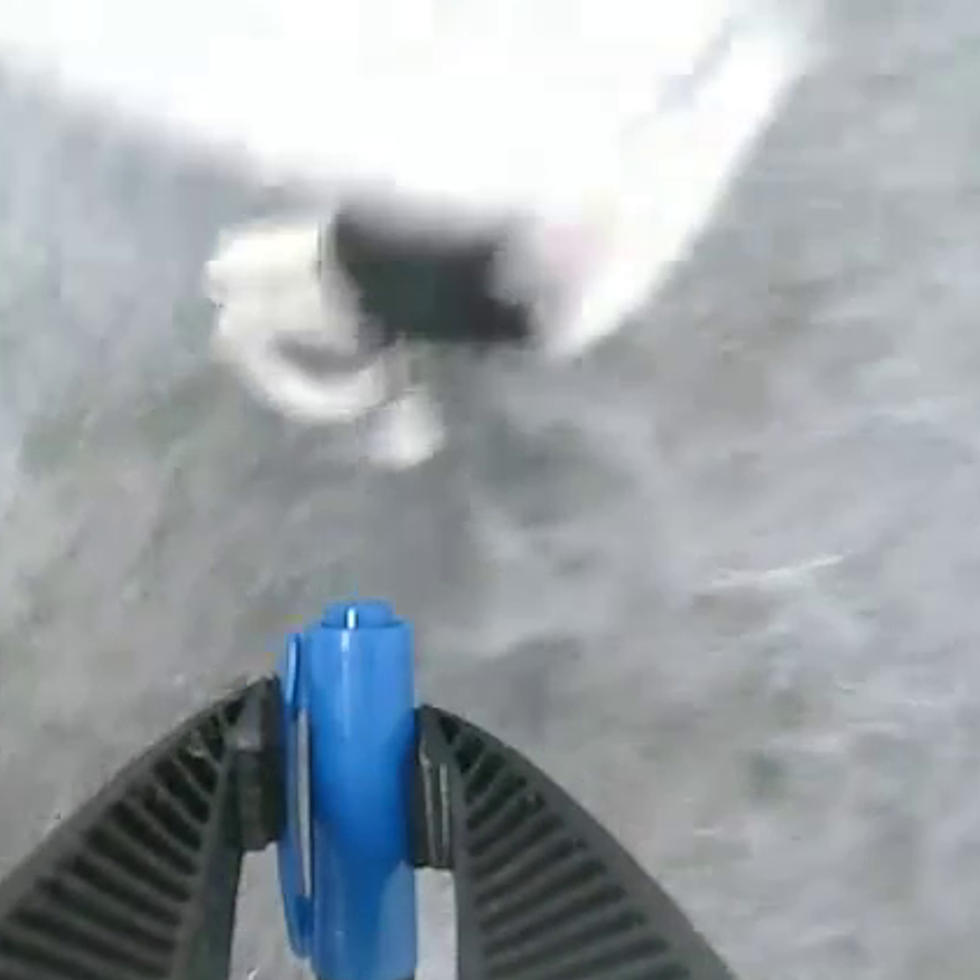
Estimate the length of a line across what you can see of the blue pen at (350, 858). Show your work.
True size ~ 1.5 cm
Edges: (280, 858), (410, 858)
Size in the image = 410 - 280 = 130 px
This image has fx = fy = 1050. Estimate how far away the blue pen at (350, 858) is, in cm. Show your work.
Depth = focal length * true size / size in the image = 1050 * 1.5 / 130 = 12.1 cm
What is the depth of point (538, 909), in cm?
9.7
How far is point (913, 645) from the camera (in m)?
0.217
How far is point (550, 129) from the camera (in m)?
0.208
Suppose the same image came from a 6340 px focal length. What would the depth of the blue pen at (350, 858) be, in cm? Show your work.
Depth = focal length * true size / size in the image = 6340 * 1.5 / 130 = 73.2 cm
